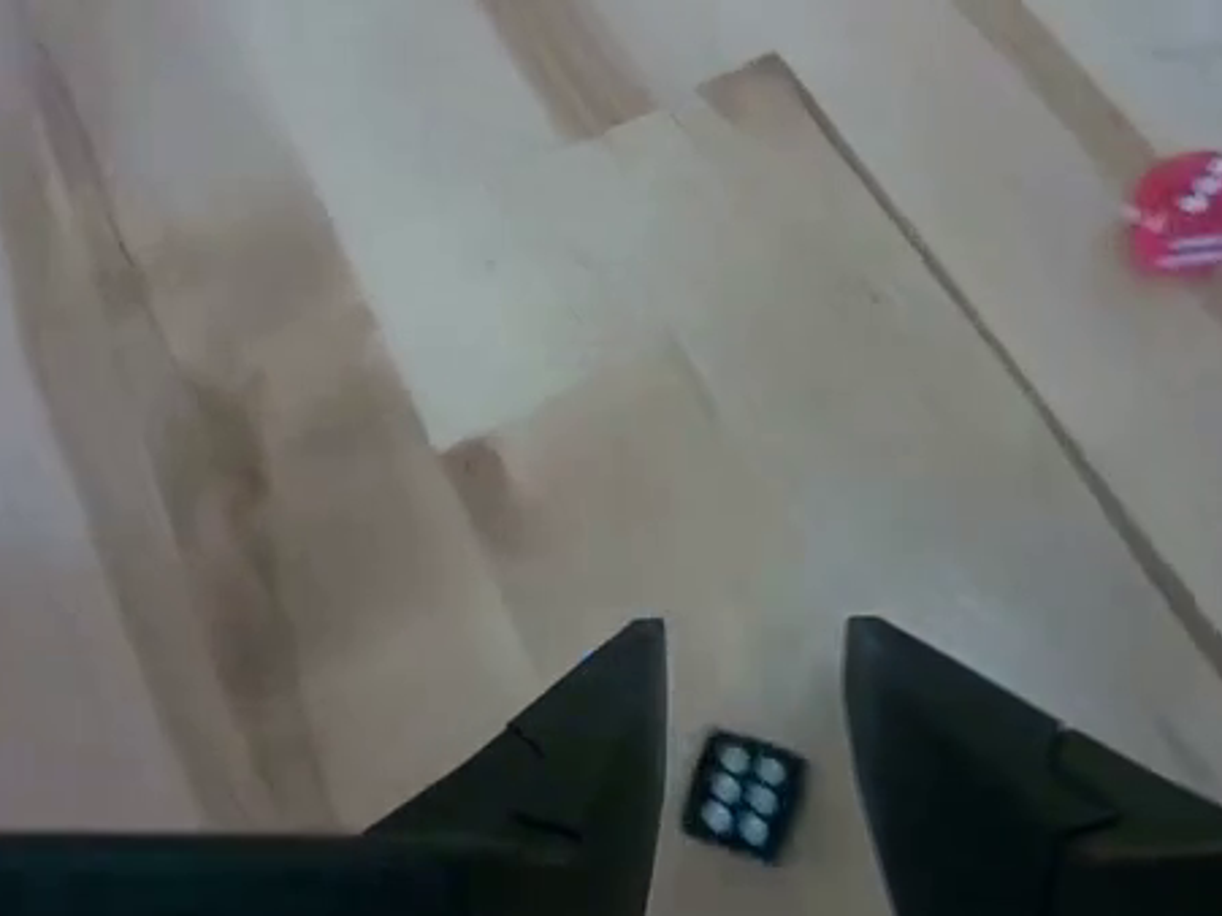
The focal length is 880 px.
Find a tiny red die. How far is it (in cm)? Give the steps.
Position in the image: (1185, 210)
Edge pixels: (1180, 156), (1199, 268)
Apparent size = √((1199 − 1180)² + (268 − 156)²) = 114 px
Real size ≈ 1.7 cm
Distance = focal length × real size / apparent size = 880 × 1.7 / 114 = 13.1 cm
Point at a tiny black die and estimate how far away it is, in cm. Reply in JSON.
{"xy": [746, 795], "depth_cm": 10.7}
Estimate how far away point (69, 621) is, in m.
0.137
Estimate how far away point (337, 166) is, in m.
0.162
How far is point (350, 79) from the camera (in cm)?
16.9
